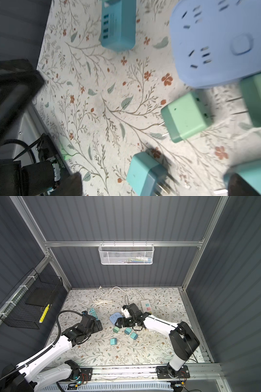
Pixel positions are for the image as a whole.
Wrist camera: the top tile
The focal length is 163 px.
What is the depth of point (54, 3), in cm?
45.7
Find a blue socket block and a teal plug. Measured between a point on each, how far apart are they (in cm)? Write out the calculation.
Blue socket block: at (228, 25), depth ~ 15.2 cm
Teal plug: at (146, 179), depth ~ 20.3 cm
Offset in the image plane ~ 18.0 cm
Depth offset = 20.3 - 15.2 = 5.1 cm
Total distance = sqrt(offset in the image plane**2 + depth offset**2) = sqrt(18.0**2 + 5.1**2) = 18.7 cm
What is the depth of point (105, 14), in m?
0.27
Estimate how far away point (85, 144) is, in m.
0.33
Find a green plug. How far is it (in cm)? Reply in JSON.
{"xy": [188, 115], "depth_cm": 17.6}
